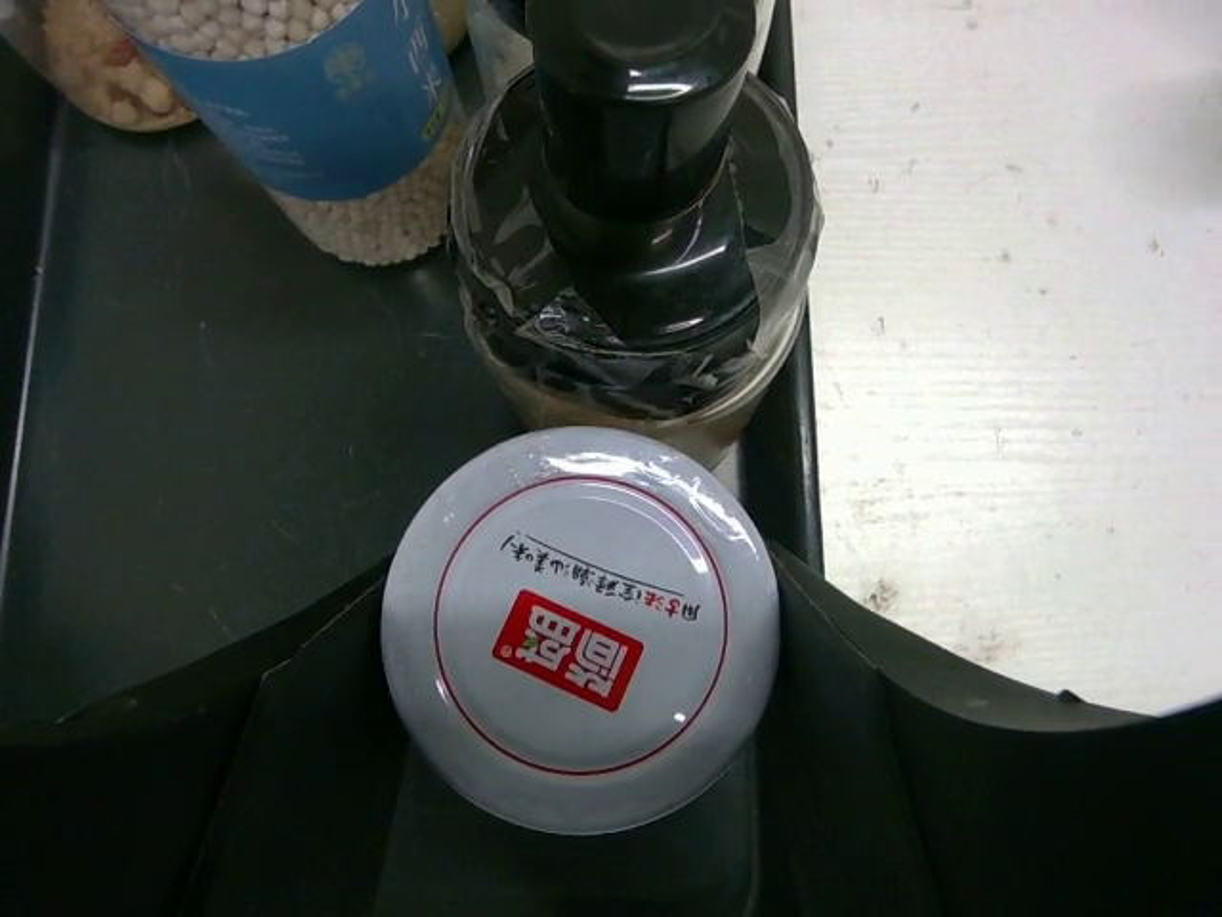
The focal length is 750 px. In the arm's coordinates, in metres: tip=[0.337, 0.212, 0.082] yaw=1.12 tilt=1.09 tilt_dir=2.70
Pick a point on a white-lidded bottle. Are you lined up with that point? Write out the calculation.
White-lidded bottle: pixel (573, 707)
Where the gripper would land if it went straight down: (589, 562)
Offset right in the image ≈ 0.000 m
Offset up in the image ≈ -0.025 m
Image right, in the arm's axes = (cos(yaw), sin(yaw)) = (cos(1.12), sin(1.12)) = (0.436, 0.900)
Image up, in the arm's axes = (-sin(yaw), cos(yaw)) = (-0.900, 0.436)
Move = offset right * image right + offset up * image up = 0.000 * (0.436, 0.900) + (-0.025) * (-0.900, 0.436) = (0.023, -0.011) m
Target = tip + move = (0.337, 0.212) + (0.023, -0.011) = (0.360, 0.201) m
Length of the move = sqrt(0.023^2 + (-0.011)^2) = 0.025 m
Lined up (within 0.02 m)? 0.025 >= 0.02, so no
